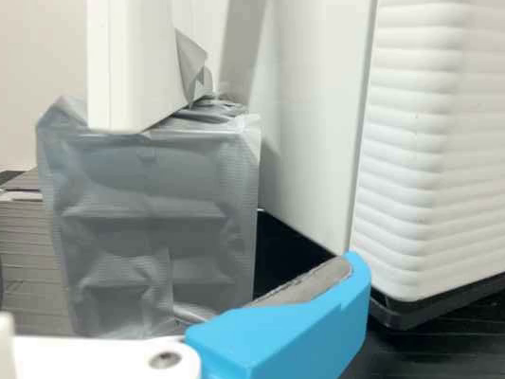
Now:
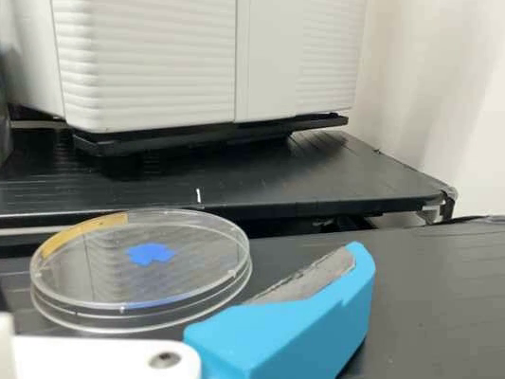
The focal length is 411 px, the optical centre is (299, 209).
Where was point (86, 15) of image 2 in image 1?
[435, 139]
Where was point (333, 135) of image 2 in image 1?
out of view
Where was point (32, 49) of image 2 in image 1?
[302, 159]
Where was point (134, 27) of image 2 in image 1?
[488, 146]
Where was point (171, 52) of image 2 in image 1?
out of view
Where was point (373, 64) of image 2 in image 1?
out of view
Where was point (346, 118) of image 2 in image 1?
out of view
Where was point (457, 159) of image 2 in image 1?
out of view
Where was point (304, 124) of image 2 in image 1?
out of view
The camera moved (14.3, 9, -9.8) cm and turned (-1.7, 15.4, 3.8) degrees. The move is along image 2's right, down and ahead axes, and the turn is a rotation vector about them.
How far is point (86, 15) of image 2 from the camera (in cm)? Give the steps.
Match in image 1: (435, 139)
Lens distortion: small
Without the rotation = (435, 139) rotated by (1.7, -15.4, -3.8) degrees = (315, 125)
Disparity in x = 315 − 86 = 229 px
Pixels from centre = 315 − 299 = 16 px
Depth = (focal length × move right − pixels from centre × move ahead) ÷ disparity = (411 × 14.3 − 16 × (-9.8)) ÷ 229 = (5877.3 − (-156.8)) ÷ 229 = 6034.1 ÷ 229 = 26.3 cm
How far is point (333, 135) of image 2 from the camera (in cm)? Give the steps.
Match in image 1: out of view, so can't triangulate
Estimated depth ≈ 50.8 cm
